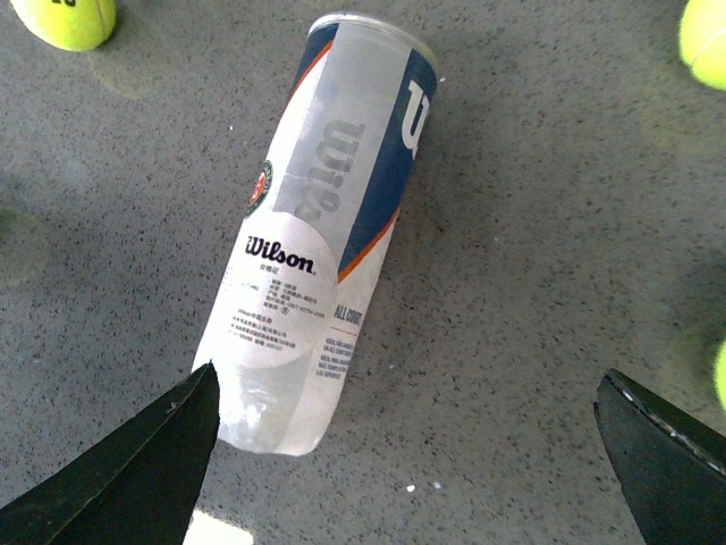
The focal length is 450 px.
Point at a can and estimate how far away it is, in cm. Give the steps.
Position in the image: (306, 260)
Endpoints: (243, 449), (385, 22)
Span in pixels = sqrt((385 - 243)^2 + (449 - 22)^2) = 450 px
Physical span ≈ 20.7 cm
Depth = focal length * physical span / span in pixels = 450 * 20.7 / 450 = 20.7 cm
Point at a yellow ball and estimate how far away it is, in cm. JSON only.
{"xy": [74, 25], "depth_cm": 33.3}
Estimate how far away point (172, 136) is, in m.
0.331
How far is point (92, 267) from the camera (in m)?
0.323
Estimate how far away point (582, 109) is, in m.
0.255
